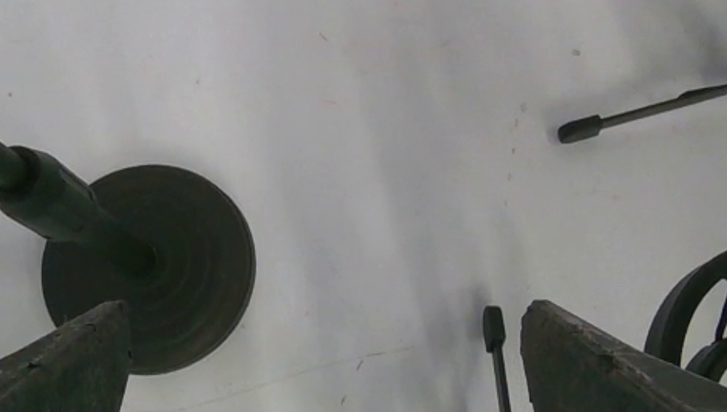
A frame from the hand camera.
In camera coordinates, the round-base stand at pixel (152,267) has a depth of 32.9cm.
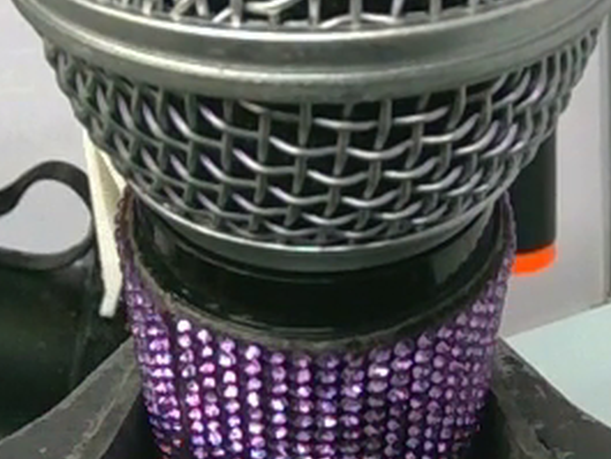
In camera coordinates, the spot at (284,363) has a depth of 8.7cm.
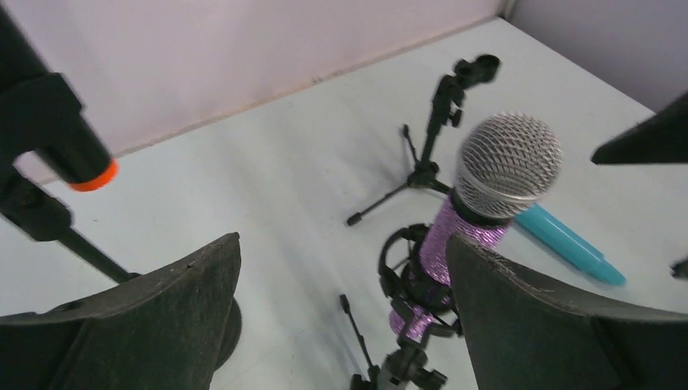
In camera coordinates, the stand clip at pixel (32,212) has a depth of 18.6cm.
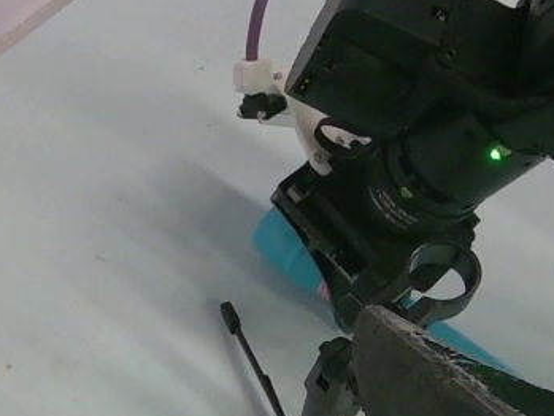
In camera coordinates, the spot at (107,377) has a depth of 45.4cm.
